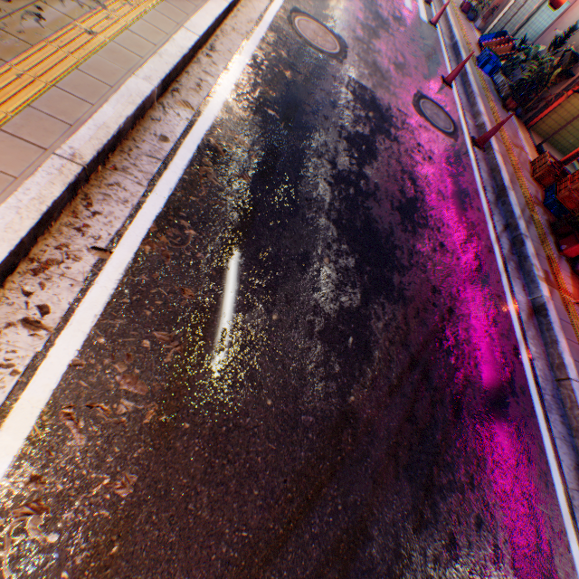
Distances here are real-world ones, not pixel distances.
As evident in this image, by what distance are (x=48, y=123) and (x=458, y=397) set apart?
4.74 m

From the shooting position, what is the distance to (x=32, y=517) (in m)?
1.57

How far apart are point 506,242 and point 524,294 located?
1153 mm

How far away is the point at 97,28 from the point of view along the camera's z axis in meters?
3.05

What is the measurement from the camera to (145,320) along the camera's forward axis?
7.32ft

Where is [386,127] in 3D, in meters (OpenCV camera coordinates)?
(1.84, -3.07, 5.48)

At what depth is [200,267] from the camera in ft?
8.59

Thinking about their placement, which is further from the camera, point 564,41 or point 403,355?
point 564,41

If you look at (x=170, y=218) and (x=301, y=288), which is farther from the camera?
(x=301, y=288)

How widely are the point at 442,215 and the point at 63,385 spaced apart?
17.8 ft

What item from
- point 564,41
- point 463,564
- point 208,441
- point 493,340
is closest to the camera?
point 208,441

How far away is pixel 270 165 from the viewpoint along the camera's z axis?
362 cm

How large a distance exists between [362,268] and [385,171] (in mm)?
2198

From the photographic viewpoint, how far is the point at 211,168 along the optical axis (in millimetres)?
3176

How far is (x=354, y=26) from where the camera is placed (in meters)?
7.11

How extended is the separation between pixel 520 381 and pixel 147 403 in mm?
4524

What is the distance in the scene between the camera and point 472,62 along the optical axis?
32.9ft

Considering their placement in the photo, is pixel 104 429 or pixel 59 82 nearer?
pixel 104 429

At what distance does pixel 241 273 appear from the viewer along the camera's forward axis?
277 centimetres

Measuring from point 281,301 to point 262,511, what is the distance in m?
1.65

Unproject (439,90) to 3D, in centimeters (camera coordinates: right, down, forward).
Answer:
(405, -539, 782)

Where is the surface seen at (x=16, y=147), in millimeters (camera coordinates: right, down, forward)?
(-2041, -1059, 2166)

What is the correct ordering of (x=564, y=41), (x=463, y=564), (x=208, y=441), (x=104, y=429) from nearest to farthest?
(x=104, y=429)
(x=208, y=441)
(x=463, y=564)
(x=564, y=41)
